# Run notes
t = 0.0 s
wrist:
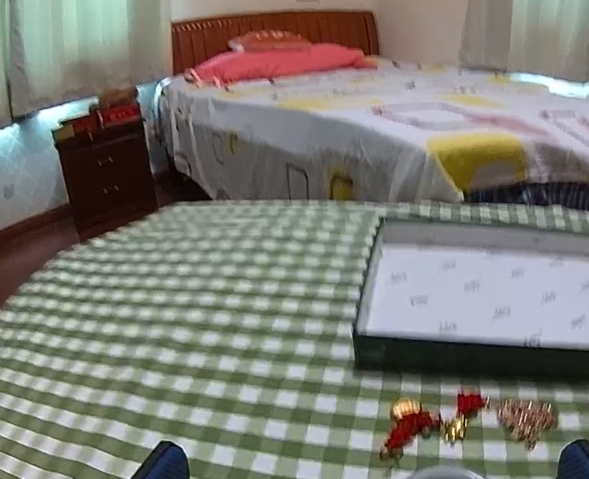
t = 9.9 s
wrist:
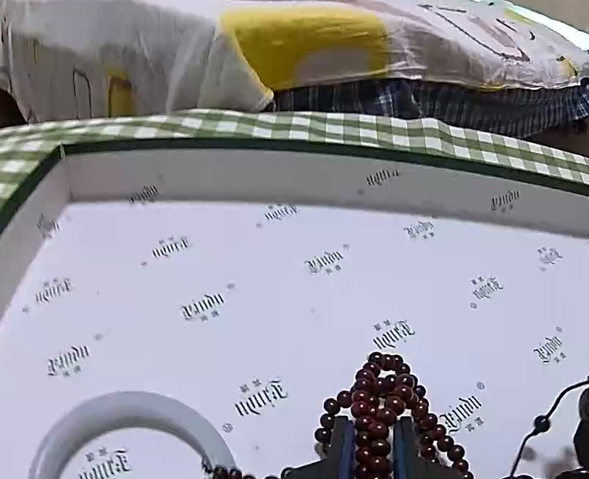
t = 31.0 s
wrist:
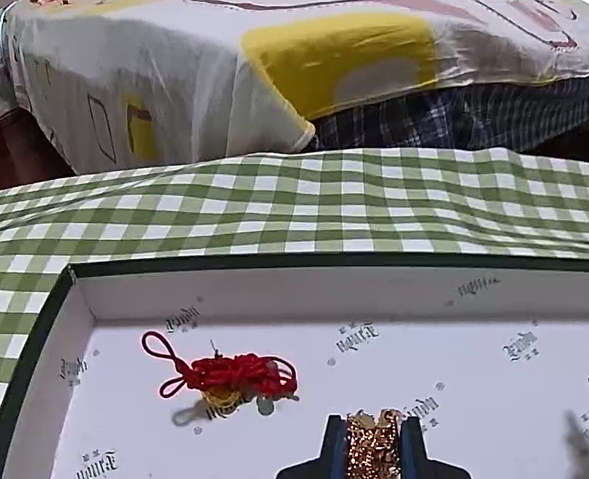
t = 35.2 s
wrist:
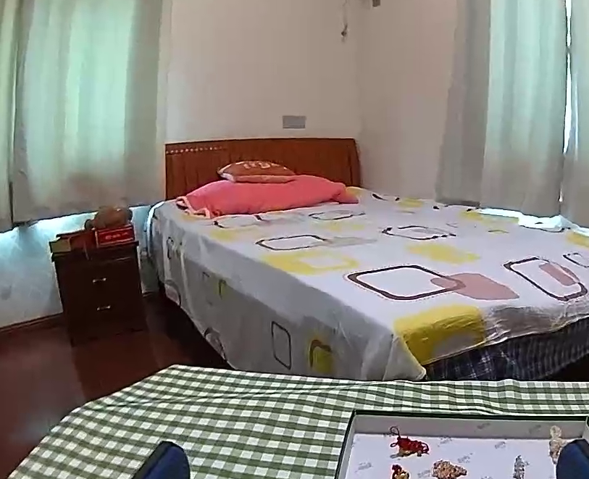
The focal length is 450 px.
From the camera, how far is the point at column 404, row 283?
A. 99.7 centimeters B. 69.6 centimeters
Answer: A
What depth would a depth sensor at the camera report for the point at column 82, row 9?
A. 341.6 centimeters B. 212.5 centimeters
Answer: B
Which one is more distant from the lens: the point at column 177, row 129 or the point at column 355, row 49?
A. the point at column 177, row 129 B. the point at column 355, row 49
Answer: B
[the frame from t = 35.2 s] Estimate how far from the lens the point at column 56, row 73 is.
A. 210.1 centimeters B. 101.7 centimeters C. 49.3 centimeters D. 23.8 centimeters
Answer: A
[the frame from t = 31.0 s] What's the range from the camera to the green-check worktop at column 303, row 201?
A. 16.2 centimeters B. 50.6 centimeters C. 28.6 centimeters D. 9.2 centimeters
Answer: C
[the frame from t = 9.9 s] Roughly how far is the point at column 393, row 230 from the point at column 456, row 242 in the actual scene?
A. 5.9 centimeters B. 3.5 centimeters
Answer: B
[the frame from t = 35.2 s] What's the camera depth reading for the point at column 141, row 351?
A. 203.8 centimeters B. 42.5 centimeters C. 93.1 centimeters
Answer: A
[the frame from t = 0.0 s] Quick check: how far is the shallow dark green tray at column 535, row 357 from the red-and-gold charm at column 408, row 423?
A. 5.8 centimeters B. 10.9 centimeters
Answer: B
